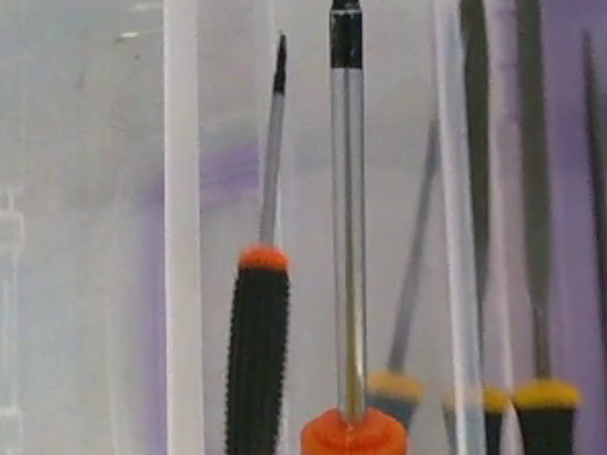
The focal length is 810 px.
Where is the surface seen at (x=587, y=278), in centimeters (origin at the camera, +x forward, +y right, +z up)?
(20.2, 7.3, -1.3)

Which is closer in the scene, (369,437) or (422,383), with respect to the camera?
(369,437)

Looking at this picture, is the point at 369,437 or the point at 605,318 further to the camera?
the point at 605,318

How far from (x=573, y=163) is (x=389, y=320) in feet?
0.210

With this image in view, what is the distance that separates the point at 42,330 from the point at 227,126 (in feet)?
0.336

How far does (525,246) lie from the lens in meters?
0.204

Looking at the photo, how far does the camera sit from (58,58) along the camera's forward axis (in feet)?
1.056

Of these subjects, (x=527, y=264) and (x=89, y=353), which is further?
(x=89, y=353)

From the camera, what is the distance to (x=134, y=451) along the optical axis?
292 millimetres

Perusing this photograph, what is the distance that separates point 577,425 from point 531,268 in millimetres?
40

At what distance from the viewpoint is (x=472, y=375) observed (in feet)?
0.639

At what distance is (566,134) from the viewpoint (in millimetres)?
212

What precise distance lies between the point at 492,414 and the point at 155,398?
142 millimetres

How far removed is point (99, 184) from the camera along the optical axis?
0.311 metres

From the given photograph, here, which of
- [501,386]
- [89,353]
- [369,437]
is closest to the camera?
[369,437]

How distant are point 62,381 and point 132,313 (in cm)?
3.6

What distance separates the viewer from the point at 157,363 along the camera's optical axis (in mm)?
296

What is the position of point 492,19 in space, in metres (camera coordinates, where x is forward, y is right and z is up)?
(0.220, 0.052, 0.056)

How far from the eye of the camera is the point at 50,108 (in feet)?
1.047

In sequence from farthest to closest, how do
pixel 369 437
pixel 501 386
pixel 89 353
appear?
pixel 89 353 > pixel 501 386 > pixel 369 437

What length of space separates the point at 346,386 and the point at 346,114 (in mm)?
29

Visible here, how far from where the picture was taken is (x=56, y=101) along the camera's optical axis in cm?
31.9

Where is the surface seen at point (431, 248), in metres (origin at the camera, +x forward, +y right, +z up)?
(0.209, 0.033, -0.005)
